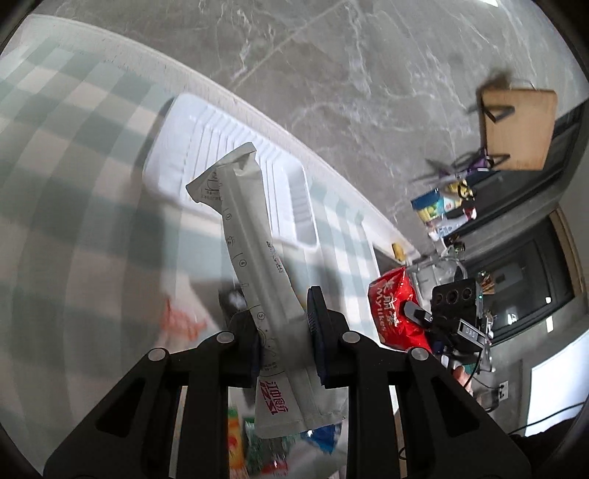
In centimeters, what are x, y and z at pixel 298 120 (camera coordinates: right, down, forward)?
(2.2, -21.1, 37.2)

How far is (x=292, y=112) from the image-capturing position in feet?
1.166

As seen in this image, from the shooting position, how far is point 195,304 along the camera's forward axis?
7.76 inches

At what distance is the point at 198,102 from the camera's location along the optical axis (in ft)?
0.914

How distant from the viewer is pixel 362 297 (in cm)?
46.9

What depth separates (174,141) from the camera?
23.8 cm

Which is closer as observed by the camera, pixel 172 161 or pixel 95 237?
pixel 95 237

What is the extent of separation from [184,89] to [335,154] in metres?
0.330

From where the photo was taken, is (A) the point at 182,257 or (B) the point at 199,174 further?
(B) the point at 199,174

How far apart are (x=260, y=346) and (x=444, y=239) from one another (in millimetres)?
1409

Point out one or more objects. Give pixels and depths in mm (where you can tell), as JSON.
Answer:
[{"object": "grey marble wall", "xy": [331, 74], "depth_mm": 290}, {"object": "wooden board", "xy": [519, 129]}, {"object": "white ribbed tray", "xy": [280, 177], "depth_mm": 409}, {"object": "long grey-white snack packet", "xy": [254, 251], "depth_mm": 100}, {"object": "green-and-white checked cloth", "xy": [55, 166]}]

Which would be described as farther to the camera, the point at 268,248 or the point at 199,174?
the point at 199,174

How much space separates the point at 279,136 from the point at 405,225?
0.664 meters

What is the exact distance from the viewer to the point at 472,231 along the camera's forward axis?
111.6 centimetres

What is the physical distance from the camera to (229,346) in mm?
73

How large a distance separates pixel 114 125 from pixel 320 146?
0.374m

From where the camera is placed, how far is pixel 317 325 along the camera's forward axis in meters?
0.086

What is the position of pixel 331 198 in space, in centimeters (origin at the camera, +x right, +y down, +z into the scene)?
(11.0, -9.3, 54.1)
